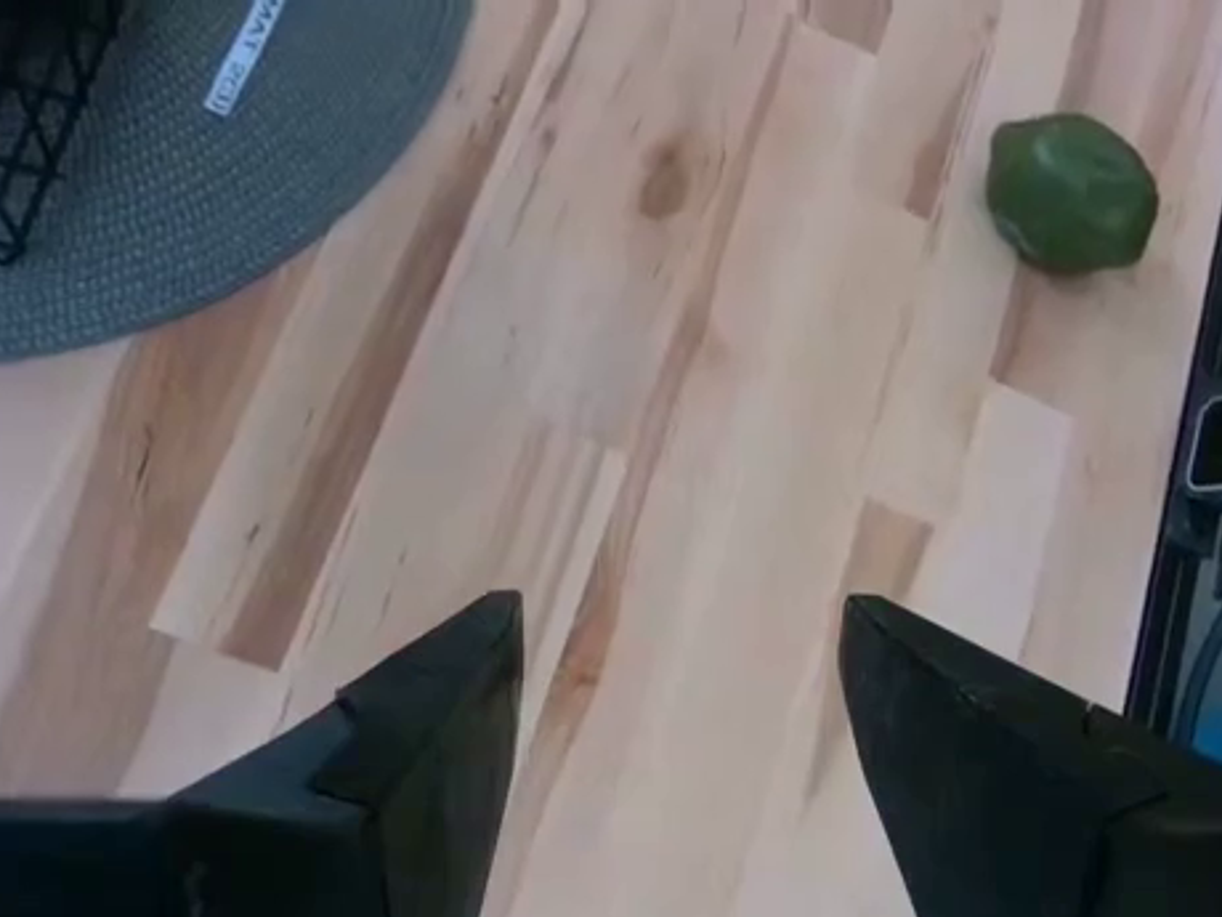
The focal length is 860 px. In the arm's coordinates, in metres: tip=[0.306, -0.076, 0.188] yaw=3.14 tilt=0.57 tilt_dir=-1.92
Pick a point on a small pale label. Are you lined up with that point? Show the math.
Small pale label: pixel (245, 54)
Spot straight below the gripper: (530, 646)
Error right in the picture ≈ -0.108 m
Error up in the picture ≈ 0.211 m
Picture right, in the arm's axes = (cos(yaw), sin(yaw)) = (cos(3.14), sin(3.14)) = (-1.000, 0.002)
Picture up, in the arm's axes = (-sin(yaw), cos(yaw)) = (-0.002, -1.000)
Move = error right × picture right + error up × picture up = -0.108 × (-1.000, 0.002) + 0.211 × (-0.002, -1.000) = (0.108, -0.211) m
Target = tip + move = (0.306, -0.076) + (0.108, -0.211) = (0.414, -0.287) m
Length of the move = √(0.108² + (-0.211)²) = 0.237 m
Lined up (within 0.02 m)? 0.237 ≥ 0.02, so no
